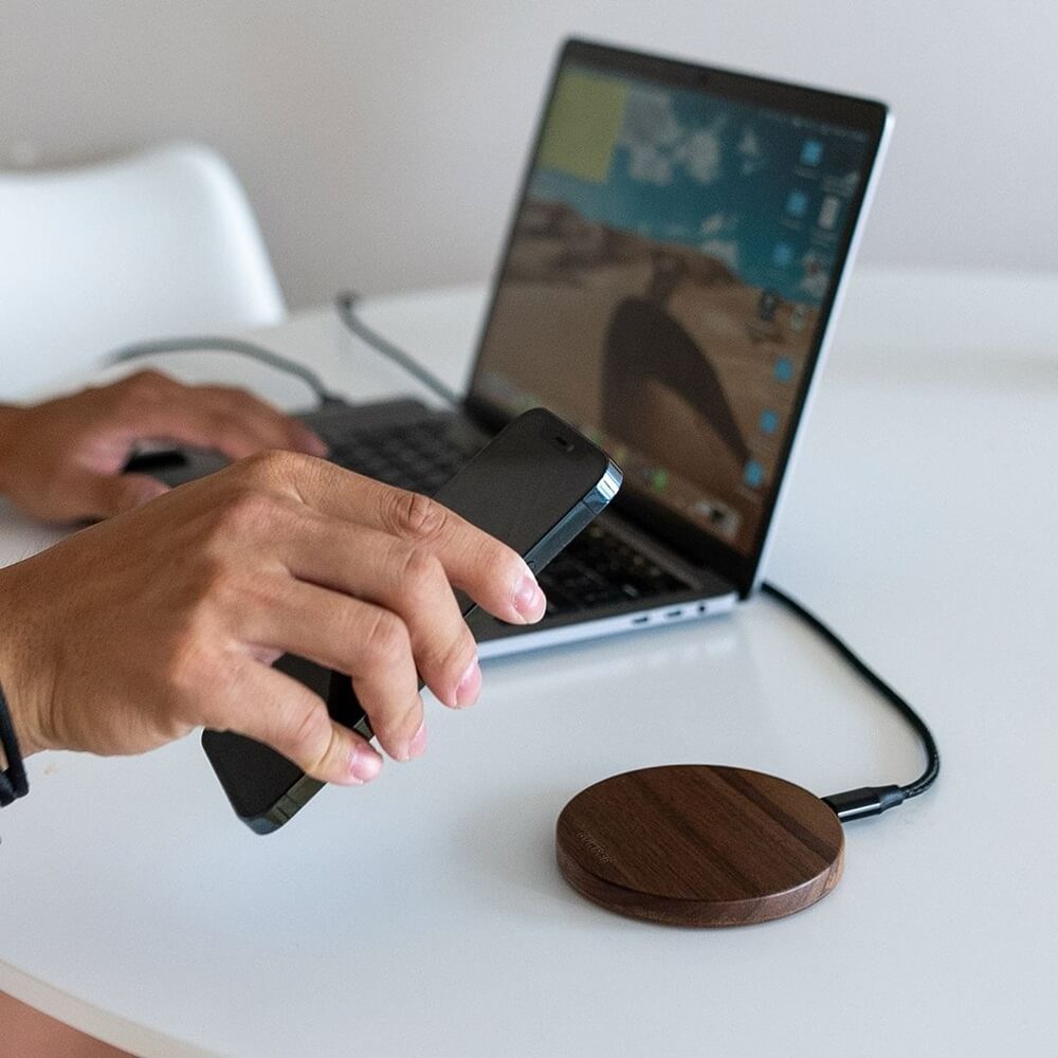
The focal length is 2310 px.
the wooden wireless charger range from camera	0.781 m
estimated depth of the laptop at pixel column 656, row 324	1.066 m
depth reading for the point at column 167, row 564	0.759 m
